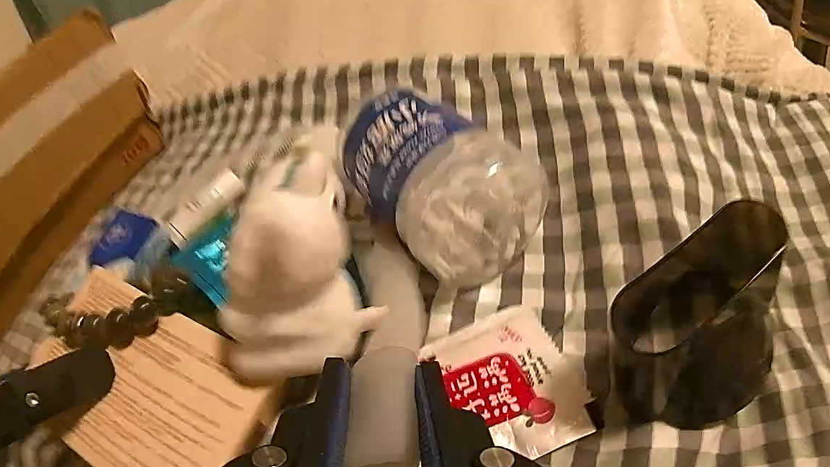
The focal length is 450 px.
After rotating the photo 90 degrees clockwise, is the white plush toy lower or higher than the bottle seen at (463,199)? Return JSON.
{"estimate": "higher"}

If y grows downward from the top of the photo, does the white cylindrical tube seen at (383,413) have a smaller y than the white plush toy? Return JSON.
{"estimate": "no"}

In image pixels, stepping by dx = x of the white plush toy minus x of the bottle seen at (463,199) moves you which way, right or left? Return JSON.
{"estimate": "left"}

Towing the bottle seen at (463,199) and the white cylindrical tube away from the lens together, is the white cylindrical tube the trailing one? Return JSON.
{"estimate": "yes"}

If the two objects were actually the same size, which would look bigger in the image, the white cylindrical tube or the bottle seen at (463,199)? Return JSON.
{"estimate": "the white cylindrical tube"}

